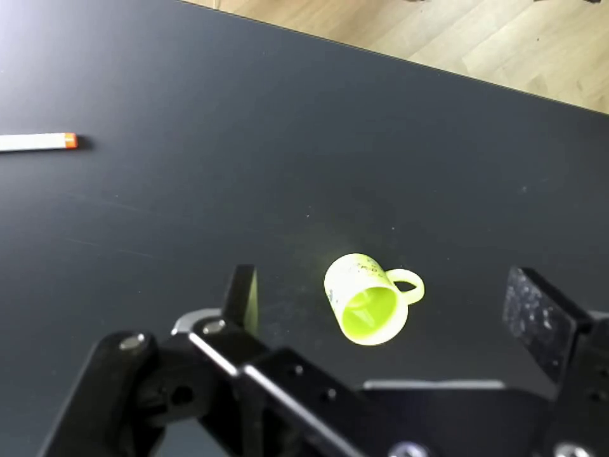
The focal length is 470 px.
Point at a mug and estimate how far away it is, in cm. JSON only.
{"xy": [354, 276], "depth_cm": 56.7}
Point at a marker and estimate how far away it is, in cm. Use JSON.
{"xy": [7, 144], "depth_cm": 51.3}
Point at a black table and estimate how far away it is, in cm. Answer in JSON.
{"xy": [193, 203], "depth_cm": 58.2}
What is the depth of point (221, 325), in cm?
11.6
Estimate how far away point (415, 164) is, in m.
0.609
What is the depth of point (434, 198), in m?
0.630
